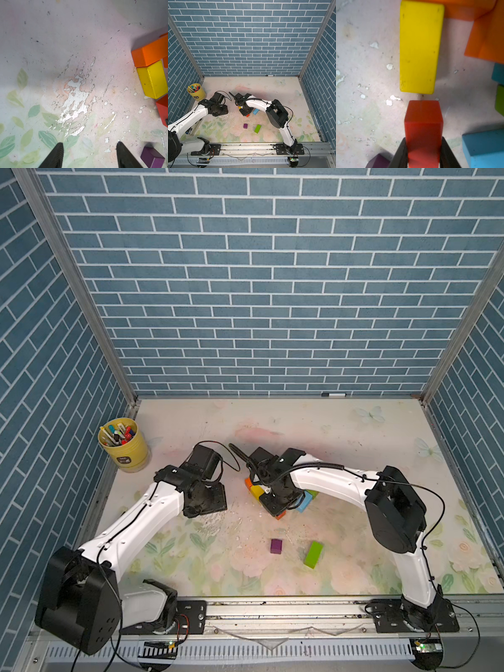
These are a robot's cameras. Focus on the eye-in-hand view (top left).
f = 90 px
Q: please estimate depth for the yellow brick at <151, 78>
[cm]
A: 16.0 centimeters
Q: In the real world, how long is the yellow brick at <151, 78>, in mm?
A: 58 millimeters
